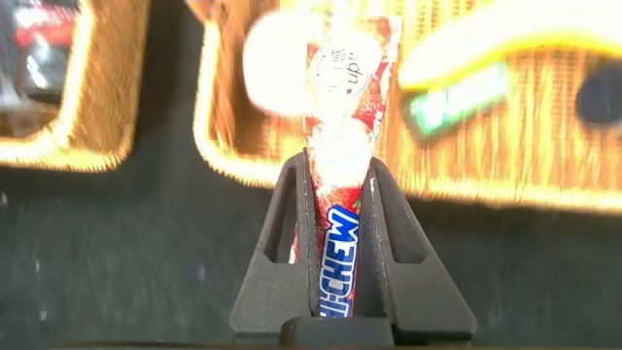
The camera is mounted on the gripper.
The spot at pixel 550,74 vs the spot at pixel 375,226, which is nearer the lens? The spot at pixel 375,226.
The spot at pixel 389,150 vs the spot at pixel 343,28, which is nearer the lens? The spot at pixel 343,28.
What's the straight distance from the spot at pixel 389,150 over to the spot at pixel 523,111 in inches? 4.6 inches.
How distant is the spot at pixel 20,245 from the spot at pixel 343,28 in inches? 11.1 inches.
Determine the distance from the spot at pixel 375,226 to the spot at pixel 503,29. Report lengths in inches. 8.3 inches.
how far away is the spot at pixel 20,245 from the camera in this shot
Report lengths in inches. 9.2 inches.
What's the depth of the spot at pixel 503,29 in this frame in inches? 8.8 inches.
